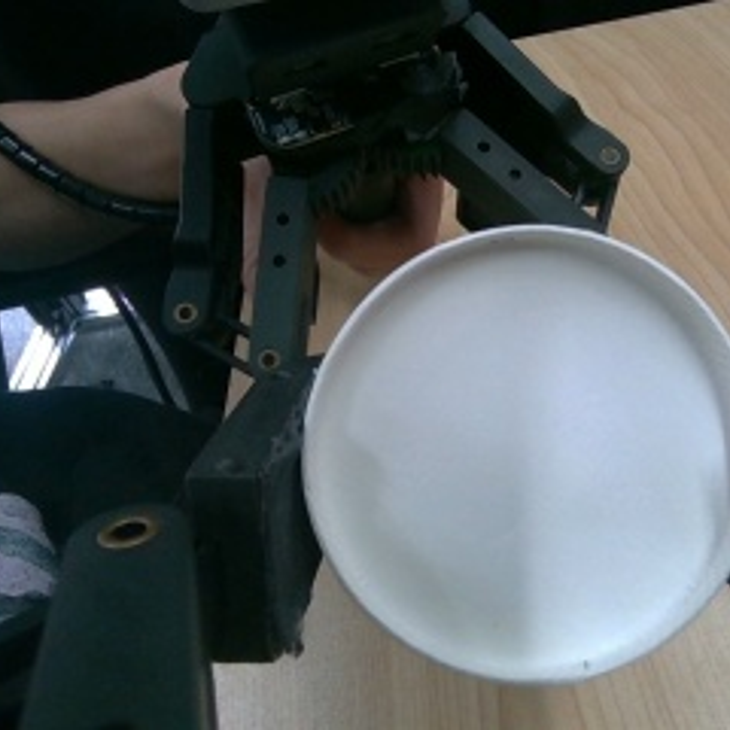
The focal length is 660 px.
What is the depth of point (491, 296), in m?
0.081
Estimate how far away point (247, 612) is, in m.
0.071
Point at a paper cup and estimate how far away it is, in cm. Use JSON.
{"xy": [530, 418], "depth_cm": 8.1}
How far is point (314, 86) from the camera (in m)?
0.162
